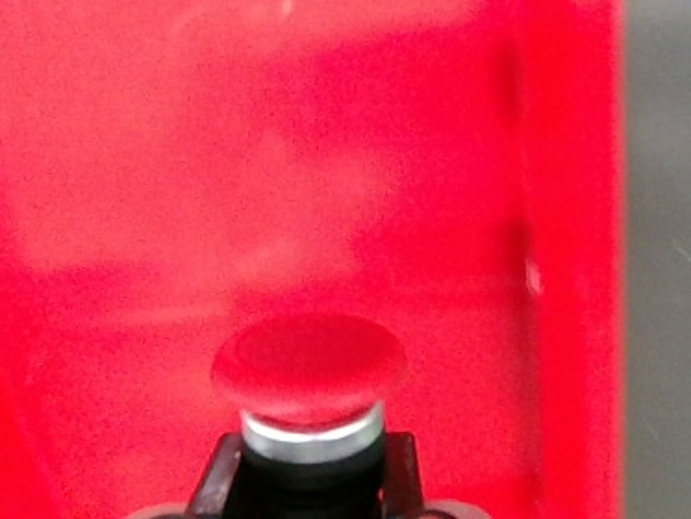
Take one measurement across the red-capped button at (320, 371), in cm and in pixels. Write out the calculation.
Physical size ≈ 3.8 cm
Endpoints: (212, 371), (402, 371)
Apparent size = 402 - 212 = 190 px
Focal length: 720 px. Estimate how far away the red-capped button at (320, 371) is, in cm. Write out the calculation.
Depth = focal length * physical size / apparent size = 720 * 3.8 / 190 = 14.4 cm
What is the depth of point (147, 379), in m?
0.289
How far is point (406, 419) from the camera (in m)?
0.302
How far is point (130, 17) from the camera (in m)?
0.234
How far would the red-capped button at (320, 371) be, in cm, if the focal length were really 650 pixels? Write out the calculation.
Depth = focal length * physical size / apparent size = 650 * 3.8 / 190 = 13.0 cm
